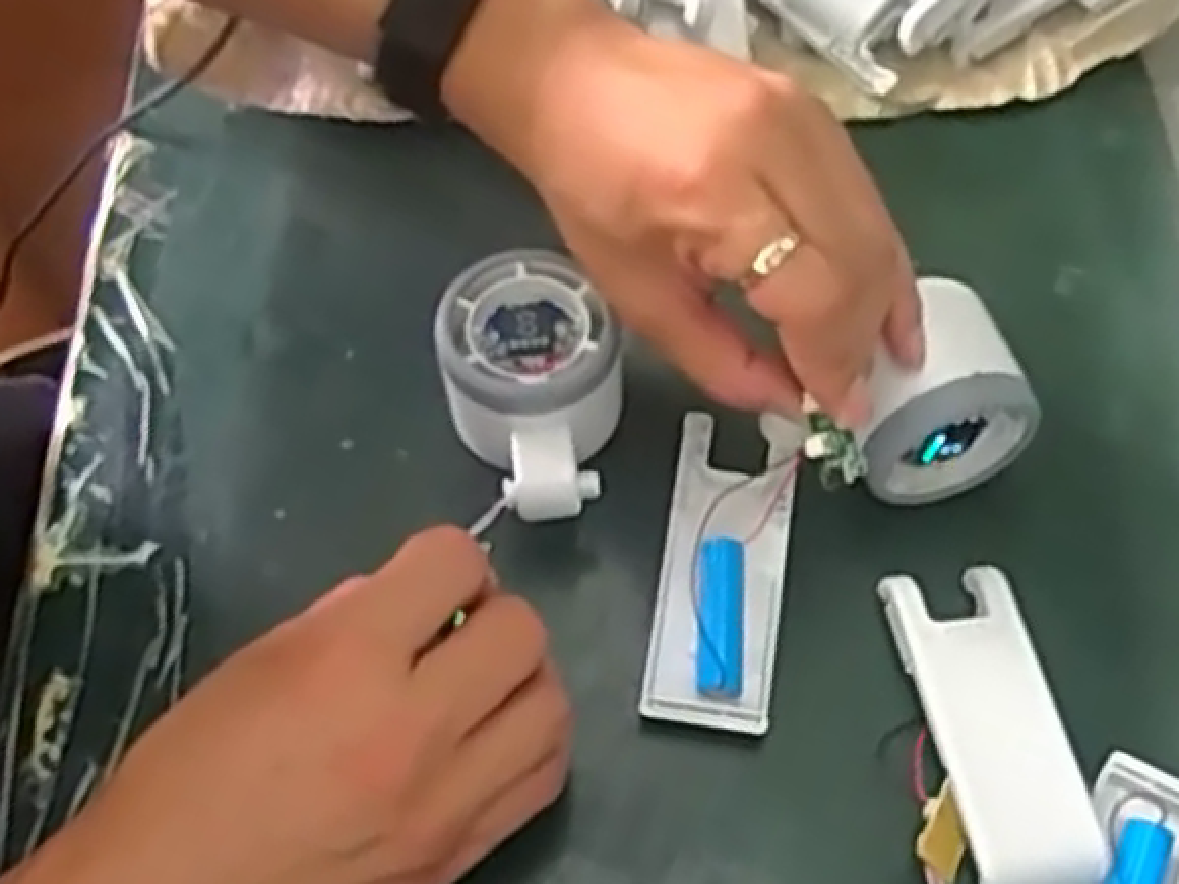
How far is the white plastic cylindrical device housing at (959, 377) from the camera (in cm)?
44.8
